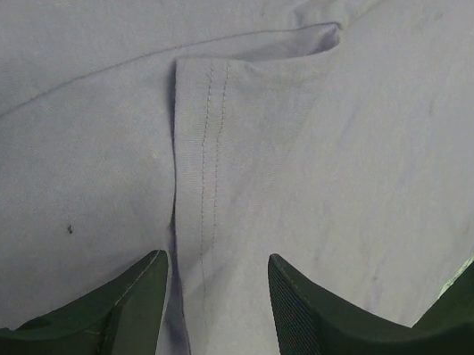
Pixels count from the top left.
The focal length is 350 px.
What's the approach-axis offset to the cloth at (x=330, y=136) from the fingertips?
3.2 in

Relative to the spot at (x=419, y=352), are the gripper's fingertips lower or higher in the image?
higher

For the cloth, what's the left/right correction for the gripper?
2.6 in right

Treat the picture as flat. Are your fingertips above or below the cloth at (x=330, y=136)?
below

